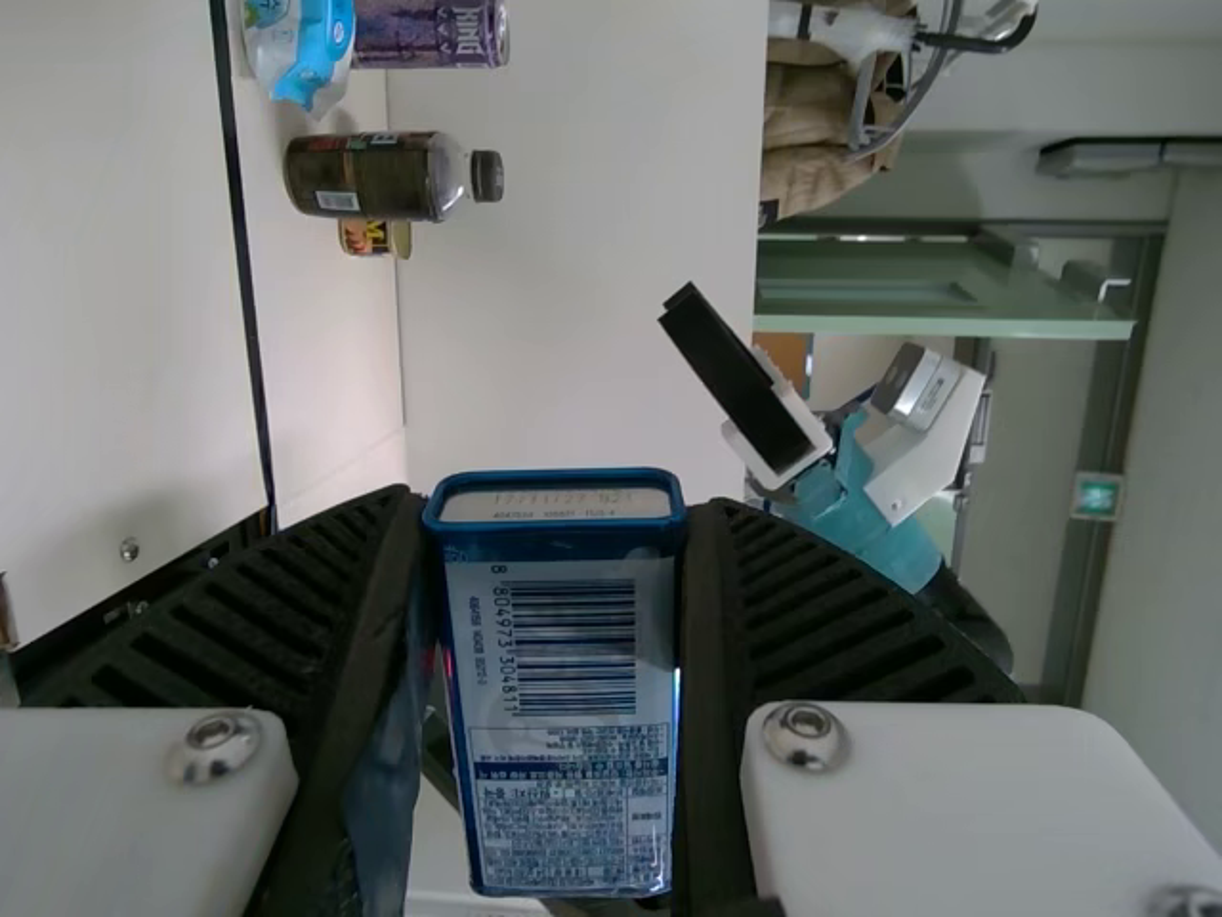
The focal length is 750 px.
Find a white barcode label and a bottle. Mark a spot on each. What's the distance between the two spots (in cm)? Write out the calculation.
White barcode label: pixel (340, 201), depth ≈ 58.6 cm
Bottle: pixel (388, 176), depth ≈ 56.9 cm
Gap across the image ≈ 4.5 cm
Depth gap = 58.6 - 56.9 = 1.7 cm
Total distance = √(gap across the image² + depth gap²) = √(4.5² + 1.7²) = 4.8 cm
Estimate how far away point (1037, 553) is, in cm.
271.1
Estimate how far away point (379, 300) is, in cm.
77.4
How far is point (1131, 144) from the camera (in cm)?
214.7
